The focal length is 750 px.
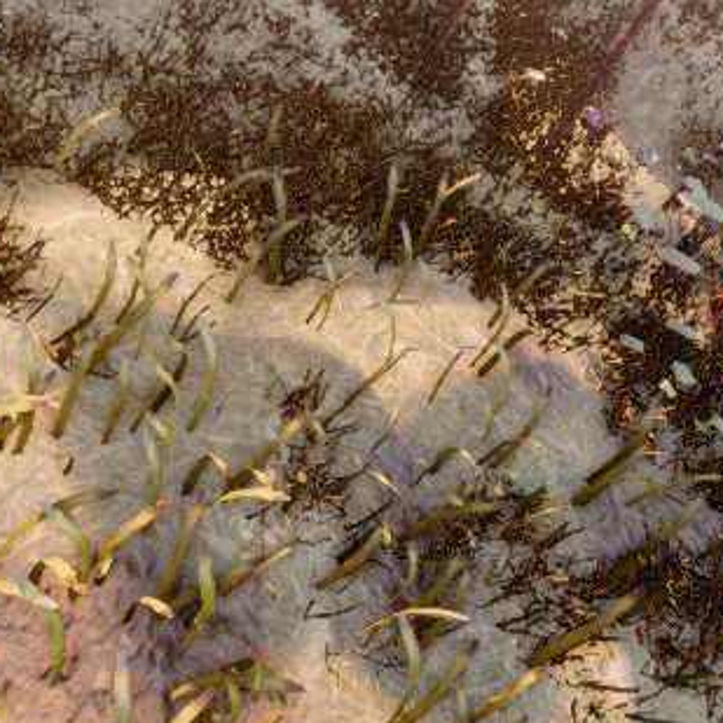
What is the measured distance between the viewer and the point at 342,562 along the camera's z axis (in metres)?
5.43

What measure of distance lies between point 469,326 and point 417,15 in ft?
17.0

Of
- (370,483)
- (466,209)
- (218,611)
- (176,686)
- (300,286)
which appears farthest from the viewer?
(466,209)

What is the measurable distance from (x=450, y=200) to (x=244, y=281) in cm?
283

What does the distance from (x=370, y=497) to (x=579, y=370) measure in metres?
3.37

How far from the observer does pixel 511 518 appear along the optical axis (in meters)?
6.07

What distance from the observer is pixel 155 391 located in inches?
199

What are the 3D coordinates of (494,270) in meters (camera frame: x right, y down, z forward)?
(1.48, -1.02, 8.16)

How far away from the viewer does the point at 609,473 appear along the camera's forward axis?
20.4ft

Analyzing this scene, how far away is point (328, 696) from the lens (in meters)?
4.91

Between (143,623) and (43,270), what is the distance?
2.48 metres

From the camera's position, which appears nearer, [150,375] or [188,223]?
[150,375]

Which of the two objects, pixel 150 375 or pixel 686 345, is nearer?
pixel 150 375

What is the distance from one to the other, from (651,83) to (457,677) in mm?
12488

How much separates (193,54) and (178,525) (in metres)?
5.59

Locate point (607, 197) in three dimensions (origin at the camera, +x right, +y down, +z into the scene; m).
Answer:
(3.53, -2.36, 10.54)

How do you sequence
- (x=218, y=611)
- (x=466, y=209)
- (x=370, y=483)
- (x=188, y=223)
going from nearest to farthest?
(x=218, y=611) < (x=370, y=483) < (x=188, y=223) < (x=466, y=209)

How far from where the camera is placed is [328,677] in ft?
16.3

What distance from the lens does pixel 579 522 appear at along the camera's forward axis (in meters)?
6.51

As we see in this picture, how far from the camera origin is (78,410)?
520 cm

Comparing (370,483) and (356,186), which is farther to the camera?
(356,186)

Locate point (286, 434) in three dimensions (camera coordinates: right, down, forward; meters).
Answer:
(-0.49, 0.47, 5.02)

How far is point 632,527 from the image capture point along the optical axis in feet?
22.3
